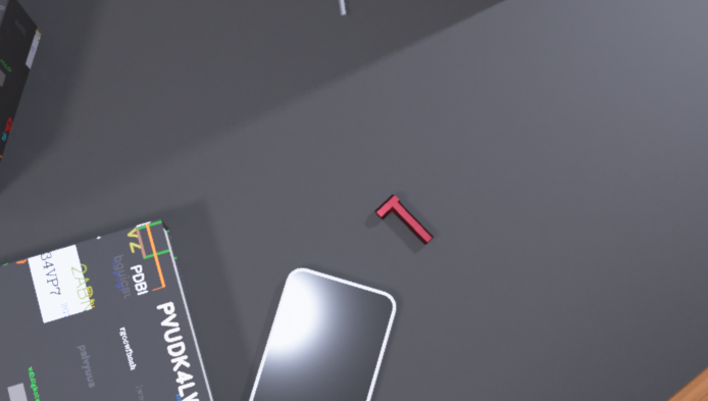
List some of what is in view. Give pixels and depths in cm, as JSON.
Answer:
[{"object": "hex key", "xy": [404, 217], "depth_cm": 71.7}]

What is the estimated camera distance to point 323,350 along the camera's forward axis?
69.7 centimetres

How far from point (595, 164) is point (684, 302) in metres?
0.112

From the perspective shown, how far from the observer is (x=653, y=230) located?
727 mm

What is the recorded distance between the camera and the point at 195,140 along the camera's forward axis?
0.732 metres

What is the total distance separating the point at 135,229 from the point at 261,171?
99 millimetres

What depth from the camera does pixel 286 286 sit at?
0.706 meters

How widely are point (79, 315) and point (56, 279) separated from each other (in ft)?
0.094

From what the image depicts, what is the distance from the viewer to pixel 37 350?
26.26 inches

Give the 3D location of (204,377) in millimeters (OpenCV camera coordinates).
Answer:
(-99, 116, 687)

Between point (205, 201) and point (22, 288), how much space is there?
134mm

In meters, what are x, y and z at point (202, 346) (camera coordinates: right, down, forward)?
(-0.102, 0.099, 0.704)

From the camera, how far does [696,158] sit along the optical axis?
73.8 centimetres

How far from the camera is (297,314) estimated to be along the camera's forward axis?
70.2 centimetres

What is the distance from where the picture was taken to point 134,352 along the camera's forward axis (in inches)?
26.31
